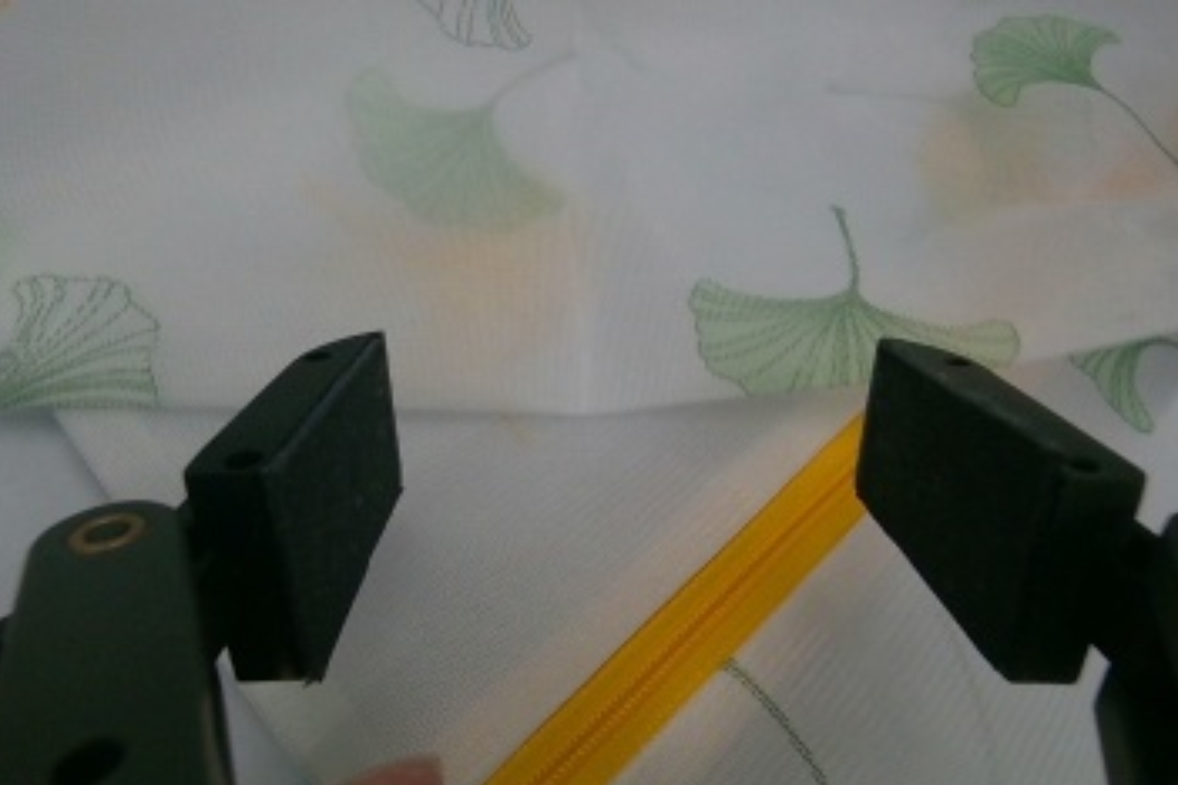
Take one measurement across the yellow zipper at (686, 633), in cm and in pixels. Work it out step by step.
Real span ~ 1.3 cm
Endpoints: (661, 608), (720, 668)
Span in the image = sqrt((720 - 661)**2 + (668 - 608)**2) = 84 px
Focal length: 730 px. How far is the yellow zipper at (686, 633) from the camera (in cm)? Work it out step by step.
Depth = focal length * real span / span in the image = 730 * 1.3 / 84 = 11.3 cm
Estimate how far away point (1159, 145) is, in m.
0.19
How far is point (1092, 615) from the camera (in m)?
0.07
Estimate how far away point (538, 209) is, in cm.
15.7
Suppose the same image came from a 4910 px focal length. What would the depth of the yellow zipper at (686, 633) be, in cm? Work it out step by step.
Depth = focal length * real span / span in the image = 4910 * 1.3 / 84 = 76.0 cm
